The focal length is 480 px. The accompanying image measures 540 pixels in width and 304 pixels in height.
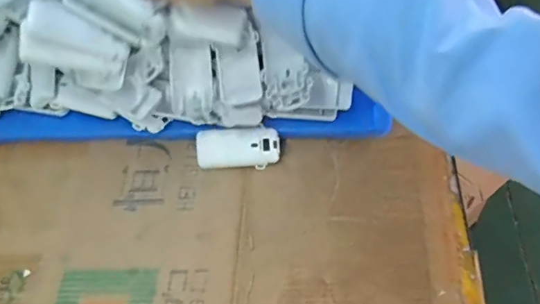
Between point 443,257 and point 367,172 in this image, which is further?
point 367,172

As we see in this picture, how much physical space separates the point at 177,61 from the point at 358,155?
0.738ft

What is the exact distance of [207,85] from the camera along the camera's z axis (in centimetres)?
54.9

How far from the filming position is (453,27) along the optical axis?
27.2 cm

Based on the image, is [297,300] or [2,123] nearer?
[297,300]

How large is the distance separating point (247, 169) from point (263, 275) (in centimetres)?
13.4

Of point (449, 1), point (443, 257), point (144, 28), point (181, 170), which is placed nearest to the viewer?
point (449, 1)

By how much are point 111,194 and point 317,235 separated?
0.24 meters

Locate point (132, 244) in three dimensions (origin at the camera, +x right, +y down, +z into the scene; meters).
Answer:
(-0.145, 0.101, 0.540)

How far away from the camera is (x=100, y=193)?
585 mm

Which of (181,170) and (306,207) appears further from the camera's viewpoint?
(181,170)

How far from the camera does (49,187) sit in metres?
0.60

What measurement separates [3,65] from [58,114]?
0.262 feet

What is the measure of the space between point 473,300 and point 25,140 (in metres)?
0.55

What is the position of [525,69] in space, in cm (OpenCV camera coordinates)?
(12.4, -4.0, 22.2)

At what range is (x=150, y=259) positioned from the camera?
526 mm

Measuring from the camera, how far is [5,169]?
0.63 metres

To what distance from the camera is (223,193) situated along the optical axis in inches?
22.07

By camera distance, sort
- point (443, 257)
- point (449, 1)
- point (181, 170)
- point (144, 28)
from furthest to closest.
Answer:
point (181, 170) > point (144, 28) > point (443, 257) > point (449, 1)

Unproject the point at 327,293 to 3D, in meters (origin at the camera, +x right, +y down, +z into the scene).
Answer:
(0.059, 0.145, 0.477)

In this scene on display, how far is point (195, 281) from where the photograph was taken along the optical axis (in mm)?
507

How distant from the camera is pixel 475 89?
0.23 m

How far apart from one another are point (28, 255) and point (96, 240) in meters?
0.07
